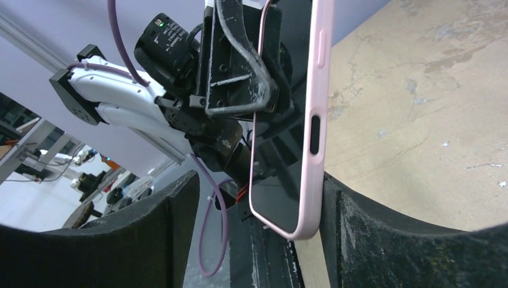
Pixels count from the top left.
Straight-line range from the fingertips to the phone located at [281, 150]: 0.02 m.
